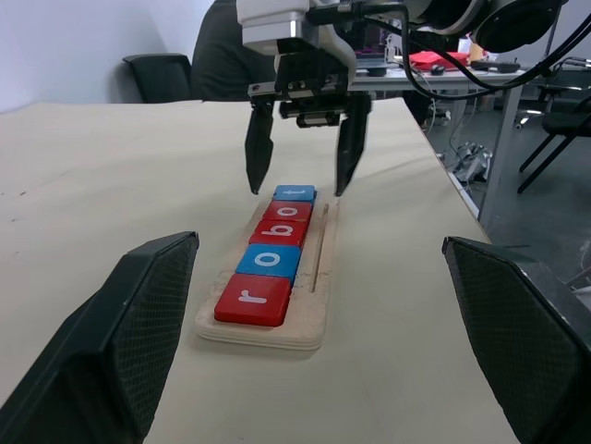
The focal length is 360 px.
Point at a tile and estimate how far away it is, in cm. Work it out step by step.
Pixel: (253, 300)
Endpoints: (221, 297), (288, 303)
Size in the image = √((288 − 221)² + (303 − 297)²) = 67 px
True size ≈ 3.2 cm
Depth = focal length × true size / size in the image = 360 × 3.2 / 67 = 17.2 cm
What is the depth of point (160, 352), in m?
0.073
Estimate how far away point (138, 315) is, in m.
0.064
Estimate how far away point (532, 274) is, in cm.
6.9
